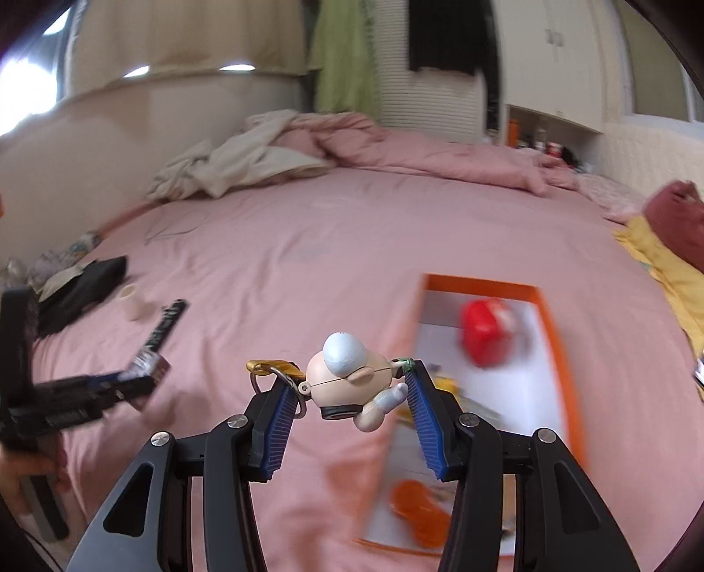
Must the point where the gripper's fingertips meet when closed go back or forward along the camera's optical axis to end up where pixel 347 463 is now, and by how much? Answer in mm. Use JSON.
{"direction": "forward", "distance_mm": 49}

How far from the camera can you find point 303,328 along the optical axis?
0.993 feet

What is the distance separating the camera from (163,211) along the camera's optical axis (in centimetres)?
76.9

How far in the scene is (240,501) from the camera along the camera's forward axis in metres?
0.04

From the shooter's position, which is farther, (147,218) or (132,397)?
(147,218)

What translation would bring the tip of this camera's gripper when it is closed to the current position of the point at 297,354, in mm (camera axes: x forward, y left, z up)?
(143, 56, -20)

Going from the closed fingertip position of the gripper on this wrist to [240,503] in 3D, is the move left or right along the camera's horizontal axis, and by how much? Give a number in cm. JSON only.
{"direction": "left", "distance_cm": 2.5}

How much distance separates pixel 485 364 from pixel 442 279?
0.10 meters

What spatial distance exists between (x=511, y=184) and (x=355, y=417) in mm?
993

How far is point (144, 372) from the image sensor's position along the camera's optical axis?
6.96 inches

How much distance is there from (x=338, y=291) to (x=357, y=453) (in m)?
0.22

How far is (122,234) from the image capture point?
653 mm

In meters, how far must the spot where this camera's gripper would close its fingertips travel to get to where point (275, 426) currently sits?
0.06

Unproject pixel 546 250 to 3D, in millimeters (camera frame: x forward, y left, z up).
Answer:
(427, -386, 97)

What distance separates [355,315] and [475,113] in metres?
1.53

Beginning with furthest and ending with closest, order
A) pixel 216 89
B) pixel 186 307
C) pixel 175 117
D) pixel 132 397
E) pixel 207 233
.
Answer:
pixel 216 89
pixel 175 117
pixel 207 233
pixel 186 307
pixel 132 397

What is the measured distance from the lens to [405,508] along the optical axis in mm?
134

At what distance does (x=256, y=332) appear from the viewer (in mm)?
300

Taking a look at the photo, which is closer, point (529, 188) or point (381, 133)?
point (529, 188)

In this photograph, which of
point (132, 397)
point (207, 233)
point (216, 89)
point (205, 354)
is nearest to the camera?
point (132, 397)

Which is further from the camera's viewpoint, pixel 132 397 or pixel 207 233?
pixel 207 233

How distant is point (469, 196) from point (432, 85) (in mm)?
1034

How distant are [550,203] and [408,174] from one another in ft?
1.75

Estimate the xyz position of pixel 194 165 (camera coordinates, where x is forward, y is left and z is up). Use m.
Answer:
(0.829, 0.606, 0.519)

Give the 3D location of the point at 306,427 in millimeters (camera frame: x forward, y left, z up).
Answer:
(206, 37, -107)

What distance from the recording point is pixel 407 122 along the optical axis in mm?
1331

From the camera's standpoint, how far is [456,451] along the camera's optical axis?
6.4 cm
